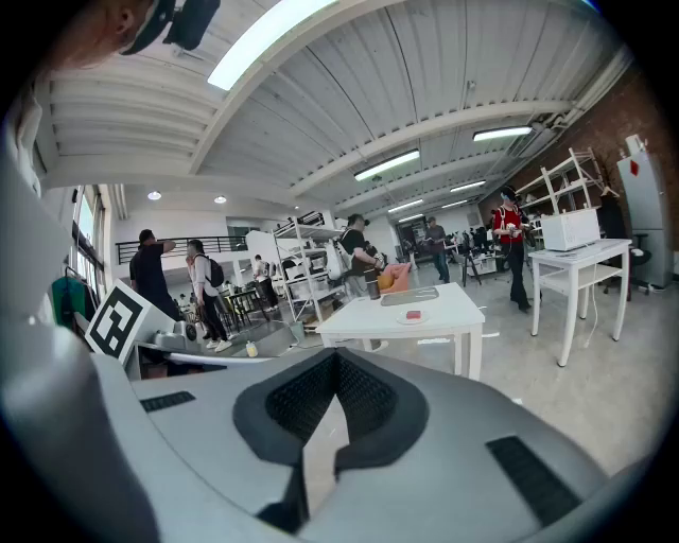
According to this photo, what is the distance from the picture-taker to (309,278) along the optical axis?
2.47 m

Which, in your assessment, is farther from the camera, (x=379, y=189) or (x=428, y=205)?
(x=428, y=205)

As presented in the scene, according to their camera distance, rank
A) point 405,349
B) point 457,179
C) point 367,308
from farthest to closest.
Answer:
point 457,179, point 405,349, point 367,308

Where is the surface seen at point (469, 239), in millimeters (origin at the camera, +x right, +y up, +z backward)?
(4644, 1040, -4644)

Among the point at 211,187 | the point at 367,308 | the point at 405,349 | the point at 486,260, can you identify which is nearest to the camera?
the point at 367,308

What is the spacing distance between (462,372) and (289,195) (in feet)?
12.83

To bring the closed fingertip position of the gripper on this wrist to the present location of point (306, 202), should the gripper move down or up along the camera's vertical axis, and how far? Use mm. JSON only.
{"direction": "up", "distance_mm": 1716}

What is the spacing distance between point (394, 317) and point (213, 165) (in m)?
2.94

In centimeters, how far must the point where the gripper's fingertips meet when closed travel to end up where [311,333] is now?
277.2

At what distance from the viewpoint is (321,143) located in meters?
2.09

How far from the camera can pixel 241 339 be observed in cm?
222.8

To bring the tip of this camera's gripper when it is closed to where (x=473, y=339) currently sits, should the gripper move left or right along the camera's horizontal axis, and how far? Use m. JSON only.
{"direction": "right", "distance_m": 0.567}

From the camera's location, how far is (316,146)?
2.14 m

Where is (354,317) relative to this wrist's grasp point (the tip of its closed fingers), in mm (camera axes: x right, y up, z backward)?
(109, -235, -805)

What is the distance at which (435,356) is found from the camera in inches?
51.17

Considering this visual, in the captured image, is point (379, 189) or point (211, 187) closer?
point (211, 187)

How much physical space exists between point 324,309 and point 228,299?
1.83 m

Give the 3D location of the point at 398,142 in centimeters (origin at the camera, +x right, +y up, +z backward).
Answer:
(95.0, 196.7, -202.3)

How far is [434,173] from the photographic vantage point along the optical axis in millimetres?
3351

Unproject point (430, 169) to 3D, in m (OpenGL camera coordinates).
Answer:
(2.377, 2.554, -3.372)

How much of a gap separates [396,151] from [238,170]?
9.366ft

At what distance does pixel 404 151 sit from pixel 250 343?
164.70 inches

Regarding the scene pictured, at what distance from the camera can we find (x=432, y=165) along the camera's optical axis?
326.4 cm

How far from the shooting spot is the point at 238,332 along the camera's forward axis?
8.629 ft

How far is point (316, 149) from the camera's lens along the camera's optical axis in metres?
2.19

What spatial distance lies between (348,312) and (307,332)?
75.36 inches

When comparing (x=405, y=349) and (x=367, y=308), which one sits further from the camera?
(x=405, y=349)
